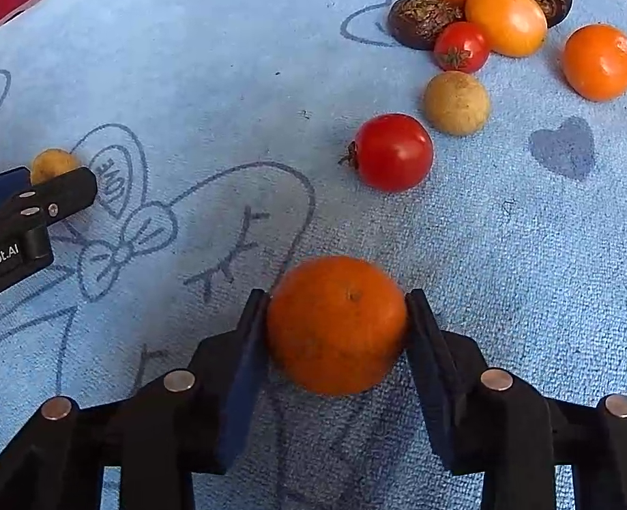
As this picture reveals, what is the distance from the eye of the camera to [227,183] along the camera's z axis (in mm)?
171

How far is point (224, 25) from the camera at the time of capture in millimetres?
234

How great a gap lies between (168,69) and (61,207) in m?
0.114

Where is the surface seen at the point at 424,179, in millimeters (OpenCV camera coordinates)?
(42, -28, 154)

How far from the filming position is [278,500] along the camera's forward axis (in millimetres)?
106

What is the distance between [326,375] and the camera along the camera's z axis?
103 millimetres

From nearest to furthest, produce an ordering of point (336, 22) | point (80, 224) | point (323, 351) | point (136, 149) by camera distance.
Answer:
point (323, 351)
point (80, 224)
point (136, 149)
point (336, 22)

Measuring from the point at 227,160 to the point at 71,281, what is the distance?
0.286 ft

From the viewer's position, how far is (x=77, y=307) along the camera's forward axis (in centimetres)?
15.1

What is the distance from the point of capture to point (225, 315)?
0.459 ft

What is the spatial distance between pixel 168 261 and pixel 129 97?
12.1cm

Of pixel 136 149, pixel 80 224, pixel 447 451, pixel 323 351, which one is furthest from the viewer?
pixel 136 149

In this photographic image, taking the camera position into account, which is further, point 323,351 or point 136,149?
point 136,149

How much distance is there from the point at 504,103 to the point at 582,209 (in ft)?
0.206

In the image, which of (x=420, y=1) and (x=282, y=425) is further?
(x=420, y=1)

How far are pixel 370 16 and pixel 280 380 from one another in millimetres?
201

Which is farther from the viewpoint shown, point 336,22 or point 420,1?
point 336,22

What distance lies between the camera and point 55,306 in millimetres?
153

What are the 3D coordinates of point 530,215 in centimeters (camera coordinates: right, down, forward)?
(7.8, -1.3, 13.7)

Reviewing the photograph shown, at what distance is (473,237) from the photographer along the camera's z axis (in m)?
0.138

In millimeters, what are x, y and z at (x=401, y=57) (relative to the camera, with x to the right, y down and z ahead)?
(44, -98, 191)

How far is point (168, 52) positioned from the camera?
0.229 m

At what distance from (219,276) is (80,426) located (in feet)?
0.278
